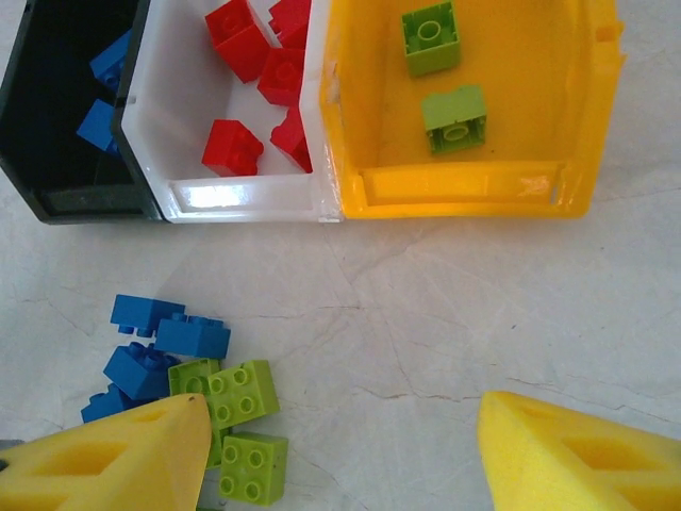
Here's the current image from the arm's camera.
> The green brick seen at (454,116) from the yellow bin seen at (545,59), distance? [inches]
3.0 in
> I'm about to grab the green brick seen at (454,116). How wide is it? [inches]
1.2 in
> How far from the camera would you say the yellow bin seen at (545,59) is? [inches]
9.5 in
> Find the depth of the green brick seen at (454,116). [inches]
8.6 in
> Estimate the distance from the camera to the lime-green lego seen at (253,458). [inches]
8.9 in
